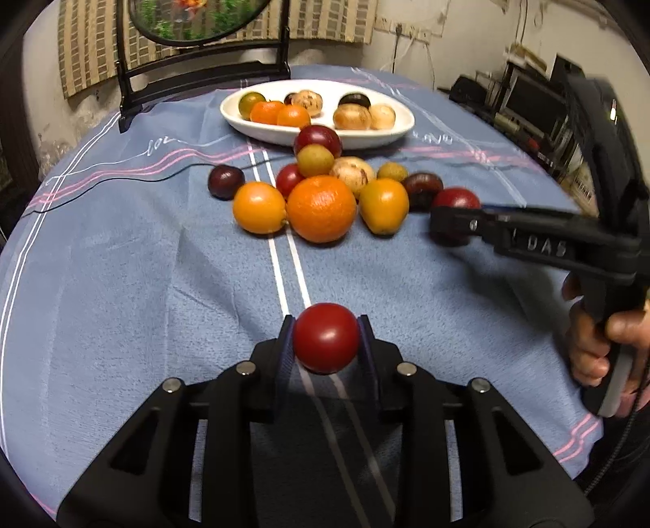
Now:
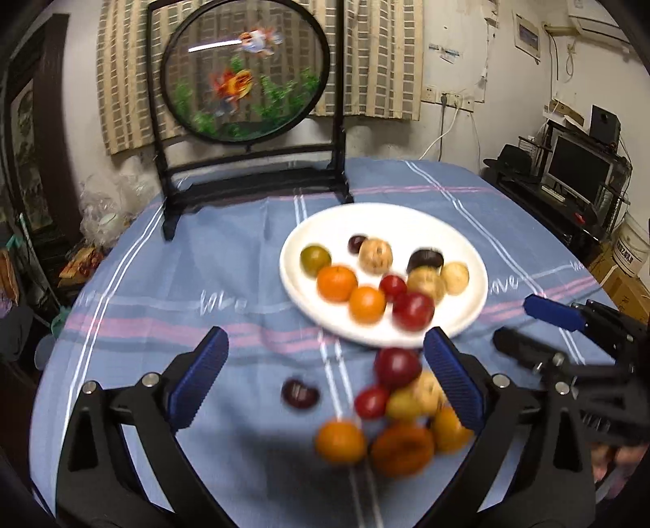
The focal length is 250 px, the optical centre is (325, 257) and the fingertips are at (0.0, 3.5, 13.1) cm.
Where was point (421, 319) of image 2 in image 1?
[343, 125]
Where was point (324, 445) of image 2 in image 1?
[241, 204]
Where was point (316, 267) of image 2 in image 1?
[251, 104]
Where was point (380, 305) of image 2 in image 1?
[305, 117]
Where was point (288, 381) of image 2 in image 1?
[215, 168]
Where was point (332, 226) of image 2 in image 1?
[270, 91]
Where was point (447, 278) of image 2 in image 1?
[374, 114]
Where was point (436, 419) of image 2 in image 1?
[361, 193]
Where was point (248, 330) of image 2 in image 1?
[185, 151]
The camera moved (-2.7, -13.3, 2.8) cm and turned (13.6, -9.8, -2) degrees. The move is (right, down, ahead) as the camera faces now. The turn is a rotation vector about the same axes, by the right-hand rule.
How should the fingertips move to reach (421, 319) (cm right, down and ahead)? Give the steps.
In image 1: (343, 125)
Lens distortion: too large to triangulate
Estimated depth ≈ 21.7 cm
Right of the camera ≈ 9.0 cm
Down from the camera ≈ 5.8 cm
Offset = (right, down, depth) - fingertips = (9.0, 5.8, 21.7) - (0.0, 3.5, 13.1) = (9.0, 2.3, 8.6) cm
Would closing now pinch that exact spot? no
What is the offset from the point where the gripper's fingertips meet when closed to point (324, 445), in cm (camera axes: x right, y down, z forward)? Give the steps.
In image 1: (241, 204)
Lens distortion: too large to triangulate
Estimated depth ≈ 13.8 cm
Right of the camera ≈ 0.0 cm
Down from the camera ≈ 13.1 cm
Offset = (right, down, depth) - fingertips = (0.0, 13.1, 13.8) - (0.0, 3.5, 13.1) = (0.0, 9.6, 0.7) cm
Would closing now pinch that exact spot? no
